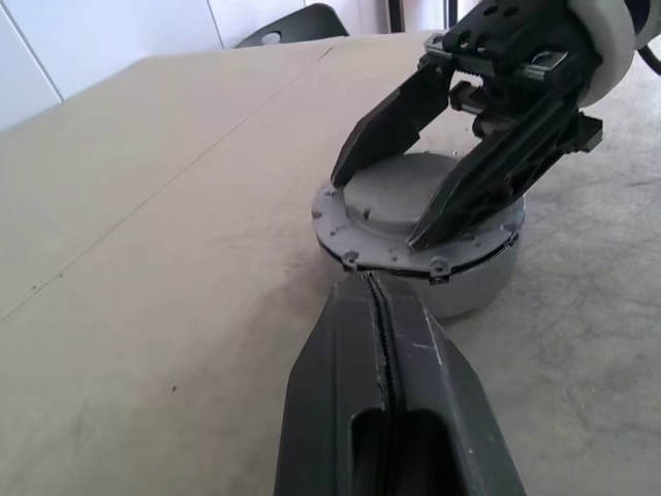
Depth of the motor housing near (477, 292) from the viewer? Give it in cm. Leave out the unit.
=> 15.8
Depth of point (76, 435) from the viewer? Give it in cm. Leave out the unit.
=> 16.9
Depth of point (543, 74) from the viewer? Give it in cm. Leave out the unit.
=> 13.6
Depth of point (630, 266) from the viewer? Give it in cm. Leave out the unit.
=> 17.7
